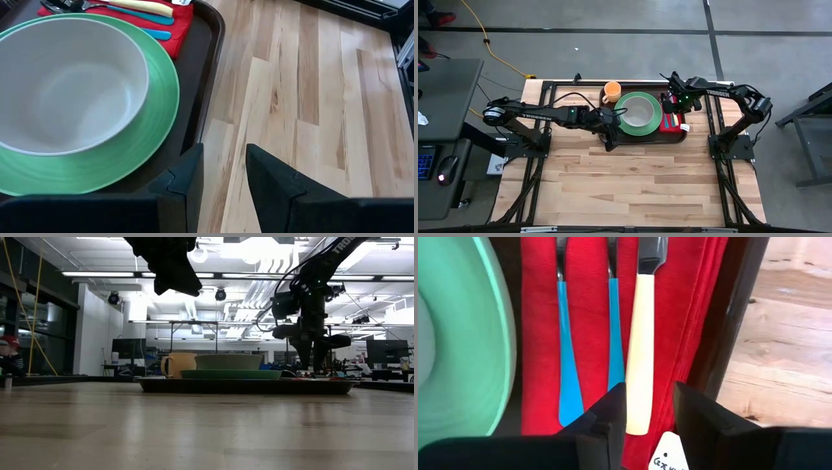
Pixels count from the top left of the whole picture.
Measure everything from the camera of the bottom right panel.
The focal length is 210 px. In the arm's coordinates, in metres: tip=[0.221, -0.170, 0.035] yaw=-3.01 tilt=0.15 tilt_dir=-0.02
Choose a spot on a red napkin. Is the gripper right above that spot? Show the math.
Red napkin: pixel (593, 314)
Spot straight below the gripper: (652, 367)
Error right in the picture ≈ -0.039 m
Error up in the picture ≈ 0.033 m
Picture right, in the arm's axes = (cos(yaw), sin(yaw)) = (cos(-3.01), sin(-3.01)) = (-0.991, -0.131)
Picture up, in the arm's axes = (-sin(yaw), cos(yaw)) = (0.131, -0.991)
Move = error right * picture right + error up * picture up = -0.039 * (-0.991, -0.131) + 0.033 * (0.131, -0.991) = (0.043, -0.028) m
Target = tip + move = (0.221, -0.170) + (0.043, -0.028) = (0.264, -0.198) m
Distance to move = sqrt(0.043^2 + (-0.028)^2) = 0.051 m
Lined up (within 0.02 m)? 0.051 >= 0.02, so no
